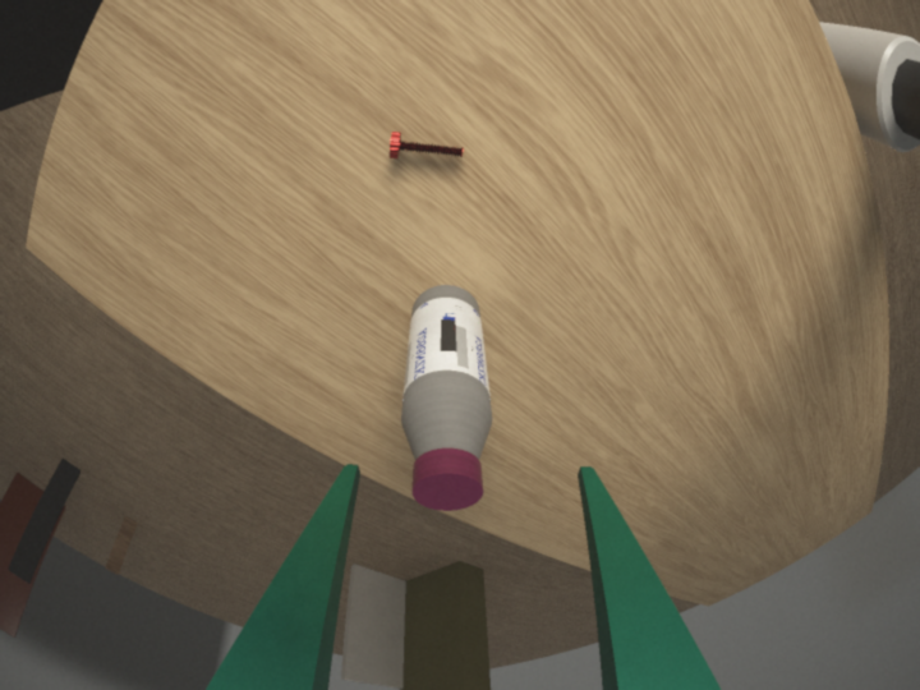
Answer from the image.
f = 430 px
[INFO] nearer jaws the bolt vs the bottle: The bottle.
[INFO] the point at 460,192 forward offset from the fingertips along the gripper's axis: 0.16 m.
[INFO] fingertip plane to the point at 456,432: 0.04 m.
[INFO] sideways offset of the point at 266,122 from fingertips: 0.11 m left.
